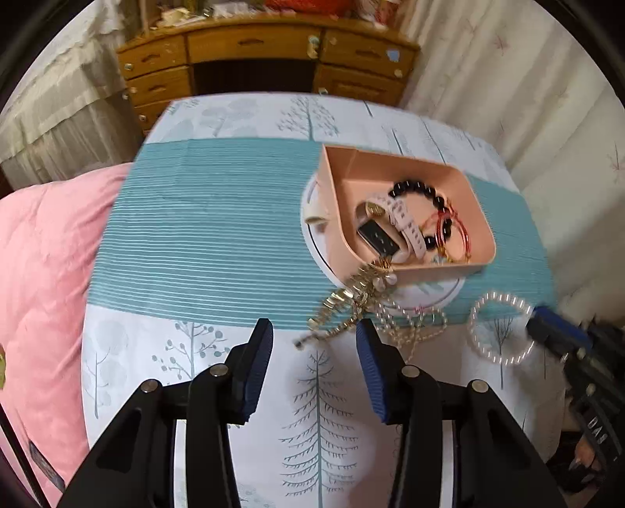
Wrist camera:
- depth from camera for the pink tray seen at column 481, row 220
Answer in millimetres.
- ~215 mm
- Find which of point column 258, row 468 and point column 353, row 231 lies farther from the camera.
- point column 353, row 231
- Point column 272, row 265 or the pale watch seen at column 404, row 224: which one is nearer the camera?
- the pale watch seen at column 404, row 224
